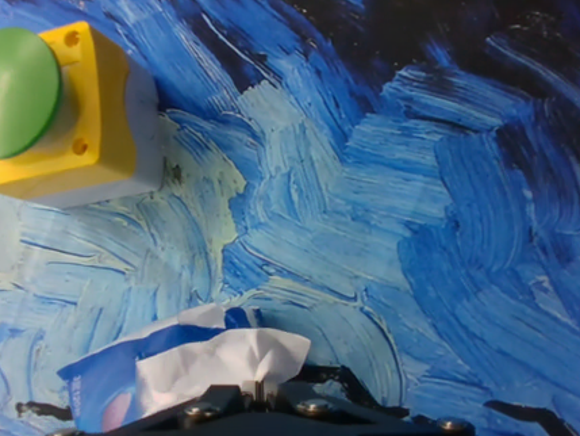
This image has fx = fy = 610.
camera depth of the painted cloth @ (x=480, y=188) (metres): 0.285
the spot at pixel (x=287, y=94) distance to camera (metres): 0.318
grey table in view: false
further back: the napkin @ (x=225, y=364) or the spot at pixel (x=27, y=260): spot at pixel (x=27, y=260)
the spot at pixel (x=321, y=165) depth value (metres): 0.307
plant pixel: no plant in this image
